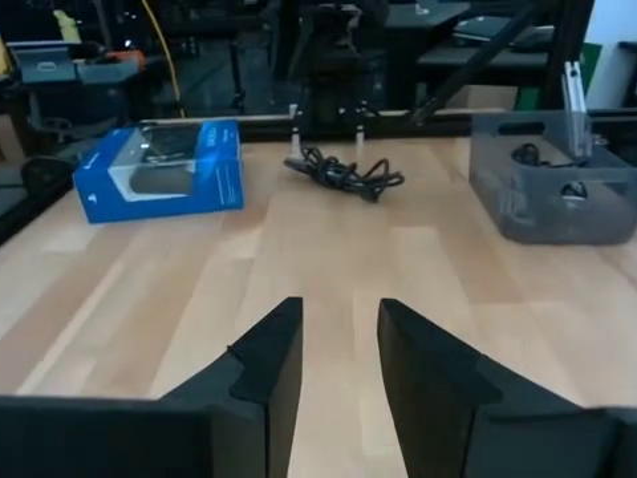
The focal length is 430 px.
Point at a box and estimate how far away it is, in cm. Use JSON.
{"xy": [158, 171], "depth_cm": 49.5}
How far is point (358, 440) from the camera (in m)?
0.25
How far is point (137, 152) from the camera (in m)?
0.55
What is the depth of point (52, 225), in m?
0.52
